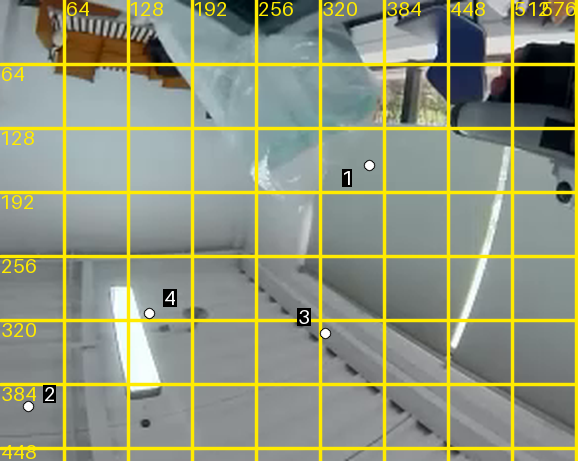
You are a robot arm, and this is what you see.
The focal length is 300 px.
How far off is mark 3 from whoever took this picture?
Around 276 centimetres.
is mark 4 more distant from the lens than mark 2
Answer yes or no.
Yes.
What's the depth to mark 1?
Around 260 centimetres.
